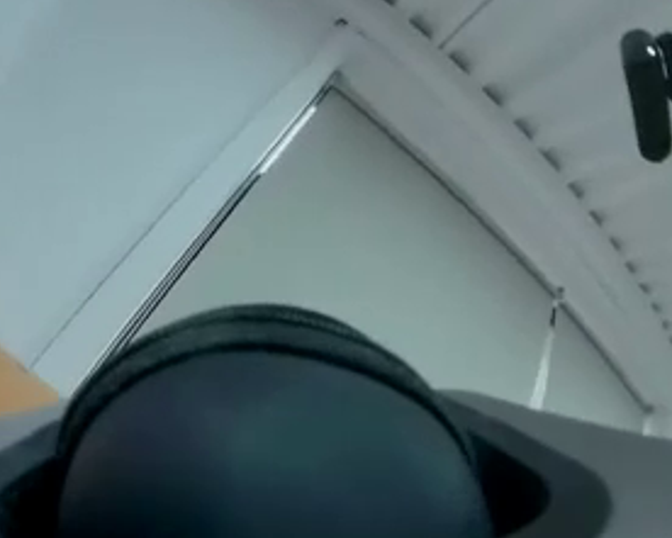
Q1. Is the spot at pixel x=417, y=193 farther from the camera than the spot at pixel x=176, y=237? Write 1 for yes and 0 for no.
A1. 1

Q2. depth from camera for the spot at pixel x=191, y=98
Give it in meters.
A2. About 0.96 m.

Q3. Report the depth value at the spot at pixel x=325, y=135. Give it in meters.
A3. About 1.43 m.

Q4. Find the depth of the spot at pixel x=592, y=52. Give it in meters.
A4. About 1.32 m.

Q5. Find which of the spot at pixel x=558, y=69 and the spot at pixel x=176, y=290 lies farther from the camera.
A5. The spot at pixel x=558, y=69.

